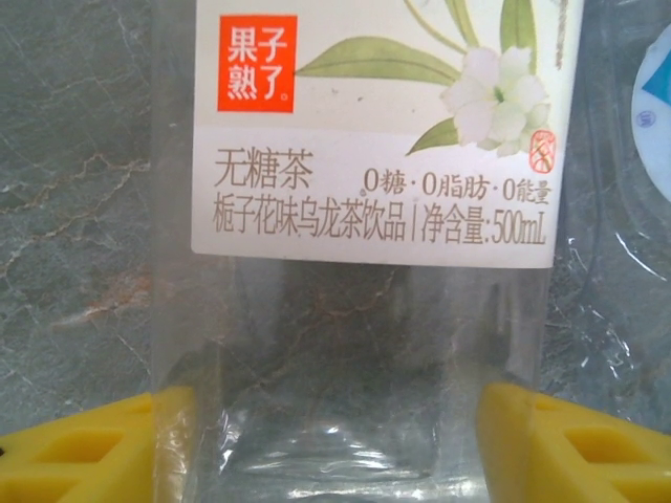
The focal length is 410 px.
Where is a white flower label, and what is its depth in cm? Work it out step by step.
Pixel: (394, 136)
Edges: (194, 124), (565, 134)
Apparent size = √((565 − 194)² + (134 − 124)²) = 371 px
Real size ≈ 5.6 cm
Distance from the camera = focal length × real size / apparent size = 410 × 5.6 / 371 = 6.2 cm
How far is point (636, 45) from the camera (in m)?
0.110
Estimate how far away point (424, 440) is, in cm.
11.5
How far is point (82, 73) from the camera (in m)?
0.105
